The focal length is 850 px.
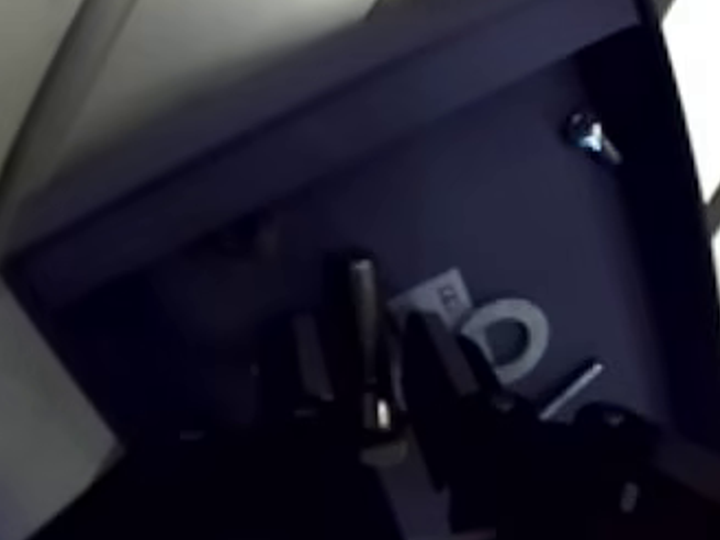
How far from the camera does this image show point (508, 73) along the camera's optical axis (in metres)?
0.142

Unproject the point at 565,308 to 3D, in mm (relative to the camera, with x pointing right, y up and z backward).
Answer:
(49, -9, -195)

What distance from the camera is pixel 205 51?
0.157 metres

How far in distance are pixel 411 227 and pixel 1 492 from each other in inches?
4.73

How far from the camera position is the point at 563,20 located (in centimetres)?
13.9

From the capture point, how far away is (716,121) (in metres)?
0.191

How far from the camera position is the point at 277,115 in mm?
136

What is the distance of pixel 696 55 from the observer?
18.2 cm

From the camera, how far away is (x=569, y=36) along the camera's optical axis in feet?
0.463

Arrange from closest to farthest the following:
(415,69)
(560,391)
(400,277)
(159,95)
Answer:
(415,69), (159,95), (400,277), (560,391)

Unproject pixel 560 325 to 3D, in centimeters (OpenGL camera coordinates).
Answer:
(4.8, -1.3, -19.7)

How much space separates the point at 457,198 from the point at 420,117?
38 millimetres

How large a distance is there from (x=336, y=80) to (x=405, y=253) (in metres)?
0.052

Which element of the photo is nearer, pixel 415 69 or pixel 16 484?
pixel 415 69

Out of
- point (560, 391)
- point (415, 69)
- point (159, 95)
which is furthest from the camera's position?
point (560, 391)

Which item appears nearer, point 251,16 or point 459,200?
point 251,16

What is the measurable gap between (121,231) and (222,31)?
4.6cm

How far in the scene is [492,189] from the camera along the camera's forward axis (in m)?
0.177

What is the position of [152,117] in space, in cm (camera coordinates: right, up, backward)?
(-4.0, 3.0, -16.0)

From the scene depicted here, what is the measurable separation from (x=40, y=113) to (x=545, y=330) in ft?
0.398

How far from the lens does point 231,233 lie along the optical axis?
16.5 centimetres

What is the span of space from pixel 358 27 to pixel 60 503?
5.34 inches
